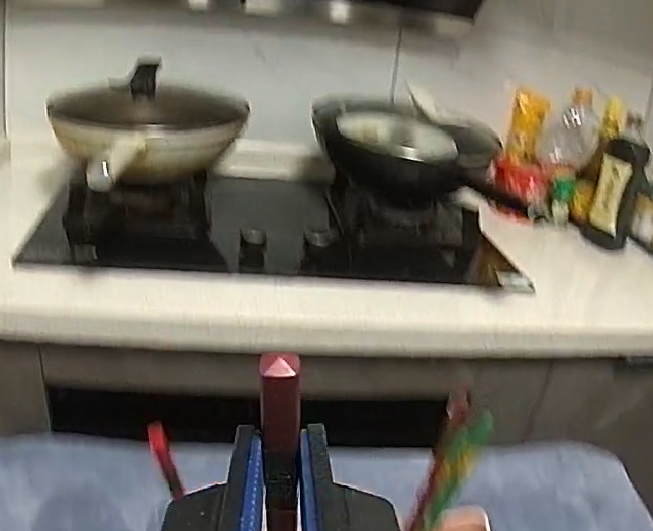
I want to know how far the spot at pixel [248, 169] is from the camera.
approx. 122.9 centimeters
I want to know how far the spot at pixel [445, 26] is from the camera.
approx. 115.0 centimeters
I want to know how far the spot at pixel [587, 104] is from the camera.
approx. 122.9 centimeters
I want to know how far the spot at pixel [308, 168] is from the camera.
approx. 125.2 centimeters
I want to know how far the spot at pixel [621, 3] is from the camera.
approx. 123.1 centimeters
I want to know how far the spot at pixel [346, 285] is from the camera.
approx. 85.4 centimeters
